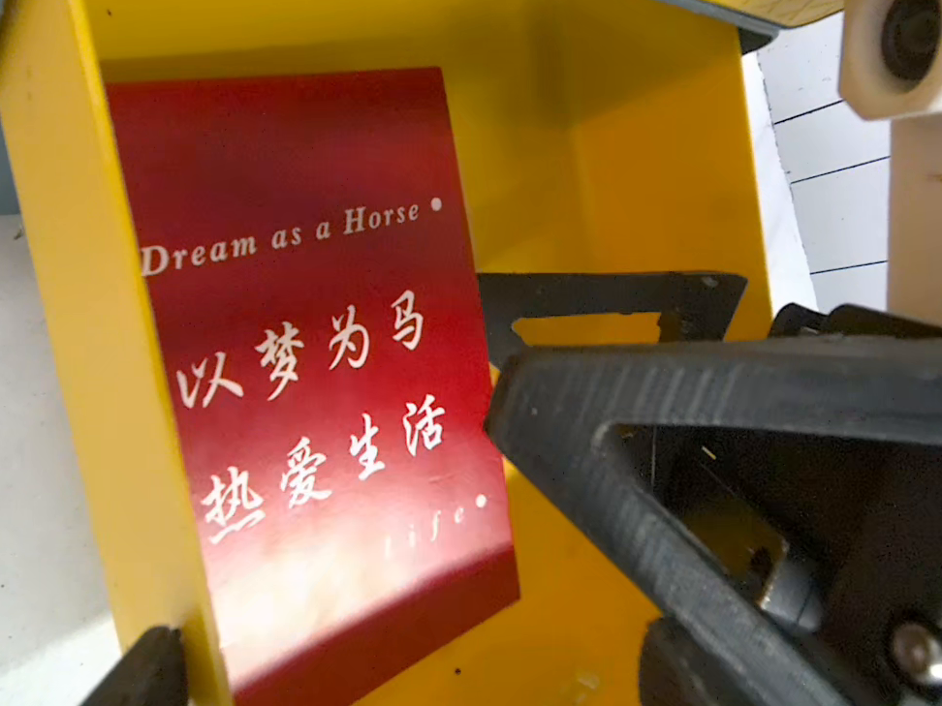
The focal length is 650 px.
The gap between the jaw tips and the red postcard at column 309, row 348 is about 6.3 centimetres.
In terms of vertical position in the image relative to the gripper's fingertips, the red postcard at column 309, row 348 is further up.
